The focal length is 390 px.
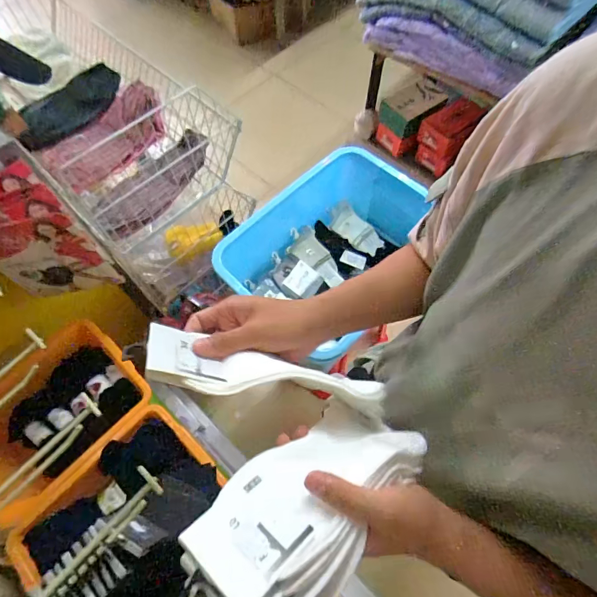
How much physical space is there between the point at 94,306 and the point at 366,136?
1605mm

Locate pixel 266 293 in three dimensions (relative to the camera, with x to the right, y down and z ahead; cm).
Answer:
(-8.2, -1.3, 99.7)

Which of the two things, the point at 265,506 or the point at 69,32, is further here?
the point at 69,32

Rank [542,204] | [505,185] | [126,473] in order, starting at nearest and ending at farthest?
[542,204] → [505,185] → [126,473]

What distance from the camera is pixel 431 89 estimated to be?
1.659 meters

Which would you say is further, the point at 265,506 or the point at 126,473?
the point at 126,473

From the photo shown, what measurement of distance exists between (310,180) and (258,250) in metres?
0.229

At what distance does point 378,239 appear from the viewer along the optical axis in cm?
112.2

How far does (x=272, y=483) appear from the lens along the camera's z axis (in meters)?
0.292

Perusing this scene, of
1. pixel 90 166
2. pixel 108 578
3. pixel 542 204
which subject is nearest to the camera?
pixel 542 204

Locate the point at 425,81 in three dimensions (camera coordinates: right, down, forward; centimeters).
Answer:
(53.0, -90.7, 163.8)

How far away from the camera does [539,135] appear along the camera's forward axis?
0.243m

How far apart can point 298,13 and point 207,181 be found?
1.738 meters

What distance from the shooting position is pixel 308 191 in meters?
1.027

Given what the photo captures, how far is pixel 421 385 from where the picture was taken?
0.400m

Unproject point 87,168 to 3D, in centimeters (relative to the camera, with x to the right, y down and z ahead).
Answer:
(-54.2, -33.5, 100.8)

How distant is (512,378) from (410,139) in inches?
66.28

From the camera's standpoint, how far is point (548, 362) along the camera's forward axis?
0.255 meters

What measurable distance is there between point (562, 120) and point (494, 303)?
122mm

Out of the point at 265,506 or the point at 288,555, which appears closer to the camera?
the point at 288,555

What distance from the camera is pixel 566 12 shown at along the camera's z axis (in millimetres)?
1076

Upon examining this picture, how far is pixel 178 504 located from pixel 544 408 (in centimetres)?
72.1

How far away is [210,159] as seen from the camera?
1053mm
